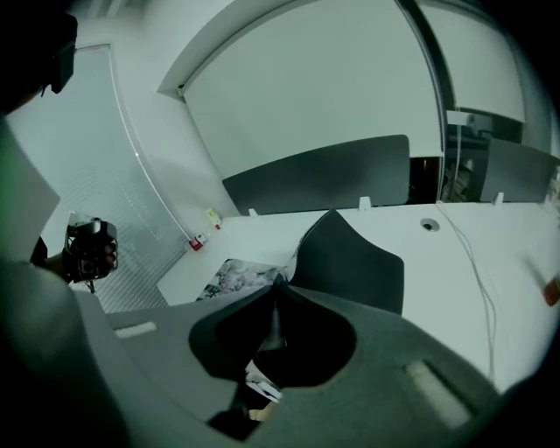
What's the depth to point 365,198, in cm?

41.2 centimeters.

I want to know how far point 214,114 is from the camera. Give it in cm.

I'd say 59.1 centimeters.

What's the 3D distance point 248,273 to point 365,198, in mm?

469 millimeters or so.

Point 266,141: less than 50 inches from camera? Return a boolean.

true

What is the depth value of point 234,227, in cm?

That's 69.6 centimeters.

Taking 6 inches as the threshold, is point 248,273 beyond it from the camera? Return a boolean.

true

